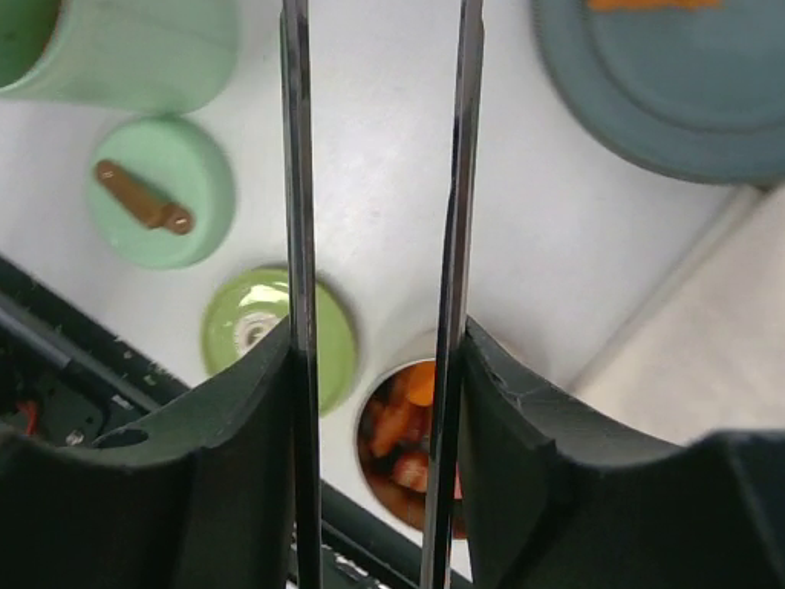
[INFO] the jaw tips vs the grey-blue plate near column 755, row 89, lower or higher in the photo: Lower.
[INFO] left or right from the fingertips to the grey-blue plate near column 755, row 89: Right.
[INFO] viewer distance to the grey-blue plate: 0.324m.
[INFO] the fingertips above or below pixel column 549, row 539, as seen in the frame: Above.
